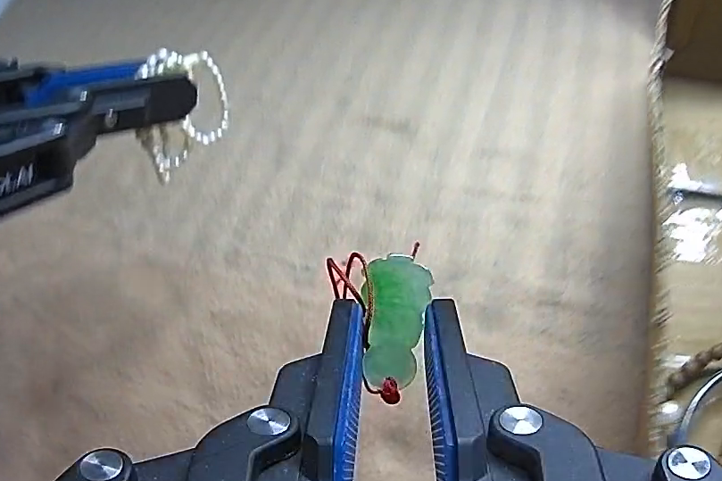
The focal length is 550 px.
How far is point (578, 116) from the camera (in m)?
0.28
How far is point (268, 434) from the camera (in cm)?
7.7
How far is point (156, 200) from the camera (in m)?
0.29
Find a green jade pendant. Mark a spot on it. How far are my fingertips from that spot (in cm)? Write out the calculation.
Where the fingertips would meet: pixel (397, 324), depth ≈ 12.9 cm
Green jade pendant: pixel (396, 283), depth ≈ 12.5 cm
Forward = object depth - fingertip depth = 12.5 - 12.9 = -0.4 cm
Right of the fingertips ≈ 0.0 cm
Down from the fingertips ≈ -1.1 cm
Total distance = √(forward² + right² + down²) = √((-0.4)² + 0.0² + (-1.1)²) = 1.2 cm
